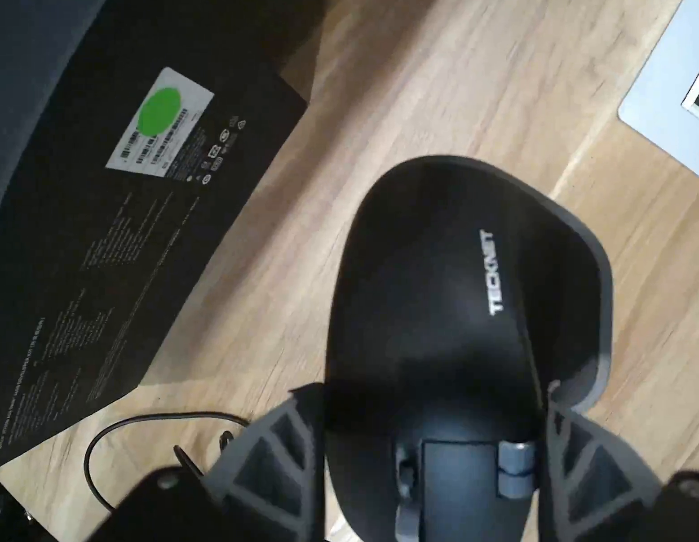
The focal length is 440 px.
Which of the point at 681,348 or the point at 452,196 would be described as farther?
the point at 681,348

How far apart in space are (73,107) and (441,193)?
0.335 feet

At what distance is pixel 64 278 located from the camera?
0.528 feet

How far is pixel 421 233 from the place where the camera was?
3.97 inches

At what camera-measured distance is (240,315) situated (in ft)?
0.892

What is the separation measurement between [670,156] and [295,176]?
0.710ft

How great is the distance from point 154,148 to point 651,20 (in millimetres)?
263

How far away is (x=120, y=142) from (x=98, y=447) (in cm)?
25.2

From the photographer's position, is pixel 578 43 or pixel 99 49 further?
pixel 578 43

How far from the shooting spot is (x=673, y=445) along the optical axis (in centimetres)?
22.6

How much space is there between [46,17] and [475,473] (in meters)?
0.166

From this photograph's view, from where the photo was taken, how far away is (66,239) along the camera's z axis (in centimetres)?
15.1

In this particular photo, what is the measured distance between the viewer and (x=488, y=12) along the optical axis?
22.7 centimetres

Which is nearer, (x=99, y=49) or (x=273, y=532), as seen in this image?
(x=273, y=532)

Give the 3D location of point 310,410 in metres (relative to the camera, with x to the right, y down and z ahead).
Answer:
(-0.010, 0.033, 0.106)

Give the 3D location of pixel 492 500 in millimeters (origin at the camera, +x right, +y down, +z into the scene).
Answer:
(32, 54, 94)

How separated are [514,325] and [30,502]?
420 millimetres

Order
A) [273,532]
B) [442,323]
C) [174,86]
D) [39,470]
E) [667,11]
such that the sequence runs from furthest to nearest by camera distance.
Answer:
1. [39,470]
2. [667,11]
3. [174,86]
4. [442,323]
5. [273,532]

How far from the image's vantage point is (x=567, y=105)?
223mm

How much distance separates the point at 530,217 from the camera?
10.2 cm

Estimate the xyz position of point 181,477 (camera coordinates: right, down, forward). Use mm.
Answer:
(-31, 37, 79)

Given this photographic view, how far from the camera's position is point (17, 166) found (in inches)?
4.48

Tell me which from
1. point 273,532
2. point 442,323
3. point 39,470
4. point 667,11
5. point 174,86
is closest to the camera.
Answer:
point 273,532
